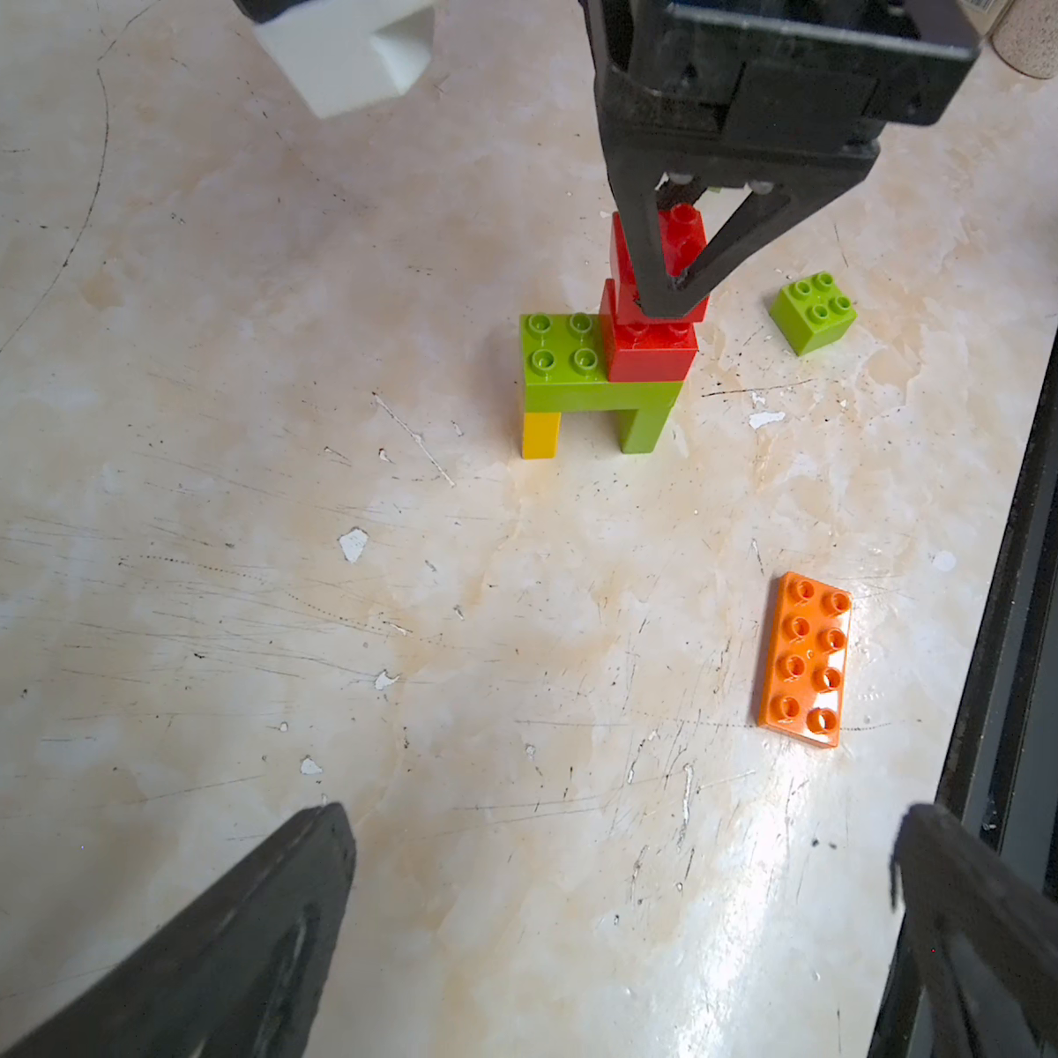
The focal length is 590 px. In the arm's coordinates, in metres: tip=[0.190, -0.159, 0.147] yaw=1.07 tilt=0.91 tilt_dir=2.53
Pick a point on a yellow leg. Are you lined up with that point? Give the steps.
Yellow leg: at (538, 420)
Going straight down, the gripper lands at: (562, 818)
Gap right in the picture ~ -0.016 m
Gap up in the picture ~ 0.141 m
Picture right, in the arm's axes = (cos(yaw), sin(yaw)) = (cos(1.07), sin(1.07)) = (0.480, 0.877)
Picture up, in the arm's axes = (-sin(yaw), cos(yaw)) = (-0.877, 0.480)
Move = gap right * picture right + gap up * picture up = -0.016 * (0.480, 0.877) + 0.141 * (-0.877, 0.480) = (-0.131, 0.054) m
Target = tip + move = (0.190, -0.159) + (-0.131, 0.054) = (0.059, -0.105) m
Length of the move = sqrt((-0.131)**2 + 0.054**2) = 0.142 m
Lined up (within 0.02 m)? 0.142 >= 0.02, so no
